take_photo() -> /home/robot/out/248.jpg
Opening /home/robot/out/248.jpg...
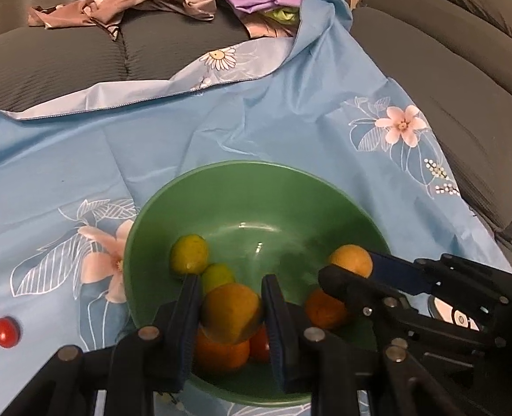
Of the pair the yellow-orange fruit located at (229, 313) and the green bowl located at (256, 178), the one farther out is the green bowl.
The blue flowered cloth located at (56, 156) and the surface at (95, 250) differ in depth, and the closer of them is the surface at (95, 250).
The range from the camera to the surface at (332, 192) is 251 mm.
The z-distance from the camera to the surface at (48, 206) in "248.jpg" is 257 mm.
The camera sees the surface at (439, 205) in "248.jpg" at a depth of 410 mm.
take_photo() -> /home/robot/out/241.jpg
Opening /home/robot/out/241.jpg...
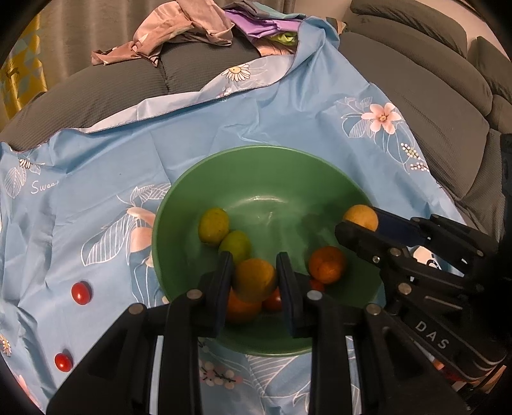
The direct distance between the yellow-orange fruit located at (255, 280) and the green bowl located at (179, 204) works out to 116 mm.
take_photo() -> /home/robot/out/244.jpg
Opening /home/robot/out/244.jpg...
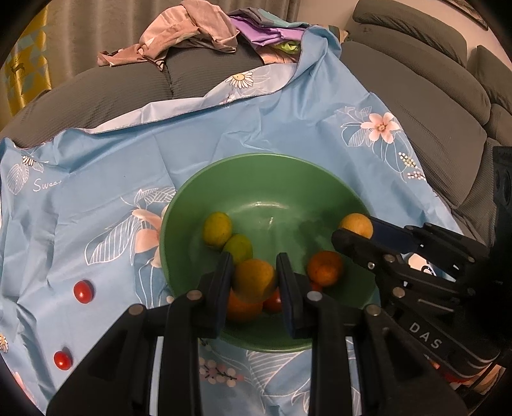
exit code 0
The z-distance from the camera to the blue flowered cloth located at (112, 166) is 305 mm.
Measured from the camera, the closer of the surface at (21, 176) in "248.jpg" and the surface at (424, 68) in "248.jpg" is the surface at (21, 176) in "248.jpg".
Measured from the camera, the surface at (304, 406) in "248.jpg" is 174 mm away.
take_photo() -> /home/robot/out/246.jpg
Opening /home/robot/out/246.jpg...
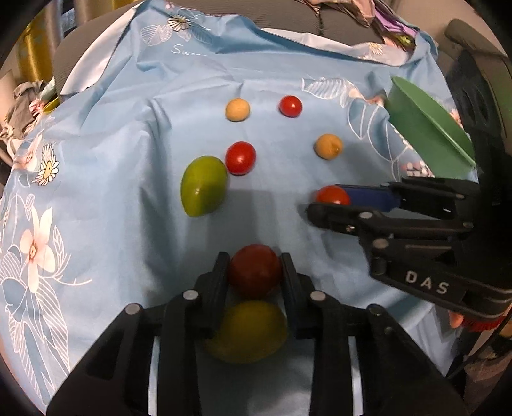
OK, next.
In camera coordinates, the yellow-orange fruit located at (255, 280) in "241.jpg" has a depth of 99 mm.
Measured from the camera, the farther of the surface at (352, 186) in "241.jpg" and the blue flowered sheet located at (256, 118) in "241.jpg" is the blue flowered sheet located at (256, 118) in "241.jpg".
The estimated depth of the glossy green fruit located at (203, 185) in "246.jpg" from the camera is 124 mm.
